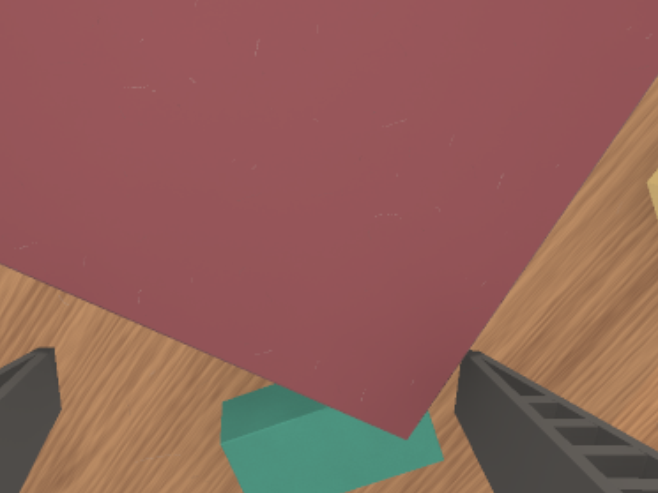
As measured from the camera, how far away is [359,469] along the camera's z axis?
0.659 ft

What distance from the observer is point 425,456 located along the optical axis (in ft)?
0.67

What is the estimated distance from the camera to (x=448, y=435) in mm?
236

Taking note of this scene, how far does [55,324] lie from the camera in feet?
0.64

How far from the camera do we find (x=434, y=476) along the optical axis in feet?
0.79

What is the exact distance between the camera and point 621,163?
21.2cm

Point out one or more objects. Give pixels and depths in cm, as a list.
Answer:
- block [312,449]: 19.5 cm
- box [275,71]: 11.0 cm

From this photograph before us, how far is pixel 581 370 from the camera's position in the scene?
23.6cm

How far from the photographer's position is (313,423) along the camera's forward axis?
7.57 inches
